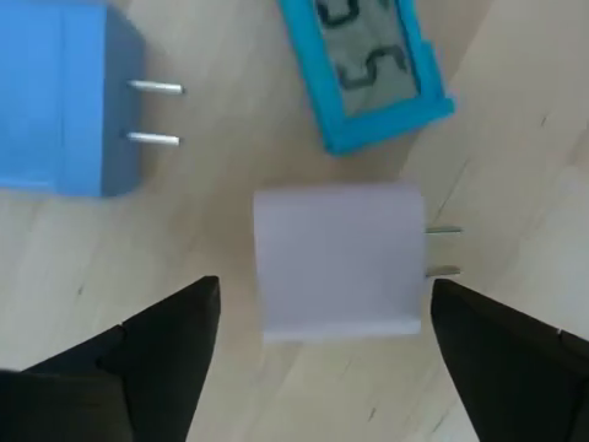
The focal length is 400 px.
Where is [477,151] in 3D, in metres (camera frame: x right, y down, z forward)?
(0.058, -0.022, 0.126)

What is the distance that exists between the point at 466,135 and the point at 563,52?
0.128 feet

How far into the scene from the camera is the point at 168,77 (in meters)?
0.116

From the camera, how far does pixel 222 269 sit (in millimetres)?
125

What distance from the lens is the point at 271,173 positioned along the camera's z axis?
12.2 cm

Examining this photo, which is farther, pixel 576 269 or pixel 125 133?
pixel 576 269

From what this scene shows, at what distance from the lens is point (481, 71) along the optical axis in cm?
12.3

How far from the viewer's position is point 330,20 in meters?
0.104

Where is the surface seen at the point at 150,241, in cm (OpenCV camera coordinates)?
(-4.5, 0.6, 12.2)

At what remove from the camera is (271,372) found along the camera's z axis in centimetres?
13.2

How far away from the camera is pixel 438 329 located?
0.333 ft

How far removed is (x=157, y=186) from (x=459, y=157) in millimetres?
94

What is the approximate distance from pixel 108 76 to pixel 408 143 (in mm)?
85

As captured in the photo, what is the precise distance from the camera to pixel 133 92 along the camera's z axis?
10.8cm

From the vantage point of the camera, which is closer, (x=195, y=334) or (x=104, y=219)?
(x=195, y=334)

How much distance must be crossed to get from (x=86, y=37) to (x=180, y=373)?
0.076 meters

